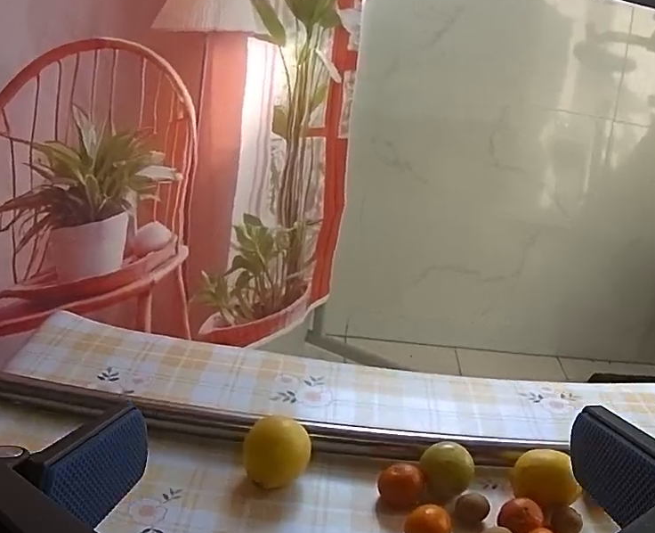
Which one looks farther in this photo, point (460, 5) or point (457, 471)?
point (460, 5)

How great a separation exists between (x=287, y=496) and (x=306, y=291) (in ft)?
3.05

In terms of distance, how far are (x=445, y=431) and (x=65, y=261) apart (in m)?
0.56

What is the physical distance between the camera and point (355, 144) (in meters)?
1.59

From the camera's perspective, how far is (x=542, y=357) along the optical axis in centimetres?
178.8

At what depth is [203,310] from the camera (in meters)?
1.19

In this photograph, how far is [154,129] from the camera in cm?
94.3

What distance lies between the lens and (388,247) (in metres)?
1.69

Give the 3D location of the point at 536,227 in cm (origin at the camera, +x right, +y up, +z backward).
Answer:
(53.9, 10.0, -166.3)

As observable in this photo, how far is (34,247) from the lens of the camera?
2.687 feet

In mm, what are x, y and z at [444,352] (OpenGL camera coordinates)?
(314, -232, -1763)

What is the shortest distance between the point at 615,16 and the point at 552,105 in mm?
287

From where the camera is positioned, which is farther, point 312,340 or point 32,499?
point 312,340

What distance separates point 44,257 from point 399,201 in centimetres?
99.1

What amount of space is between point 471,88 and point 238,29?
70.9cm

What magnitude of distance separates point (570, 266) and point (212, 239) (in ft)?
3.31

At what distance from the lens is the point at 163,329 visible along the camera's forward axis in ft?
3.55

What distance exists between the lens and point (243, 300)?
1276 millimetres

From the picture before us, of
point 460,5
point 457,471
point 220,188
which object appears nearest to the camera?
point 457,471

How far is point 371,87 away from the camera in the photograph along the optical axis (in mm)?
1539

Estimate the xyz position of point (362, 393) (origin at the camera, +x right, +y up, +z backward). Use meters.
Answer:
(0.036, -0.133, -0.690)

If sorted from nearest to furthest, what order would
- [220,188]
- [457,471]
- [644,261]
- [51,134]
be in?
[457,471] → [51,134] → [220,188] → [644,261]
